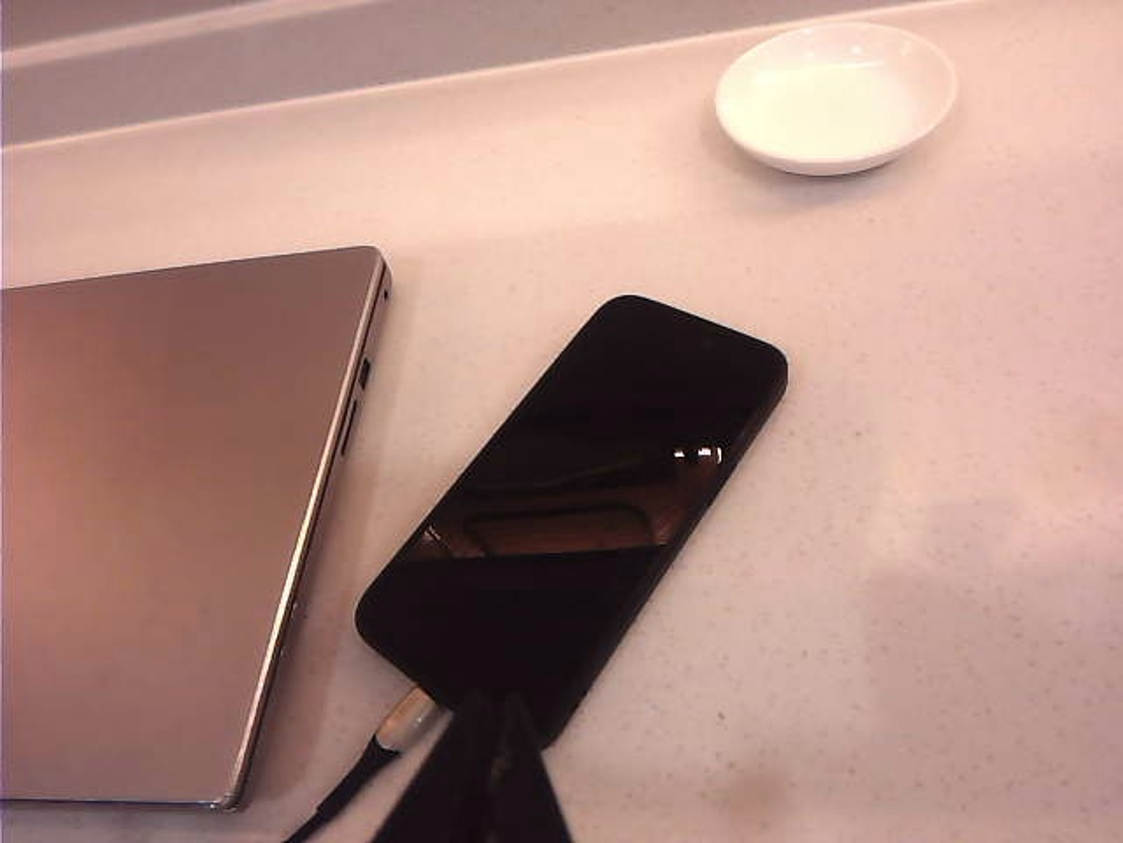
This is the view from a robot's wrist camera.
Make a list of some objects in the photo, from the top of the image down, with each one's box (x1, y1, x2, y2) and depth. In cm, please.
- small white dish: [716, 23, 956, 176]; 37.2 cm
- silver laptop: [0, 248, 390, 808]; 30.7 cm
- black smartphone: [356, 295, 786, 745]; 25.7 cm
- black charging cable: [284, 687, 440, 843]; 24.1 cm

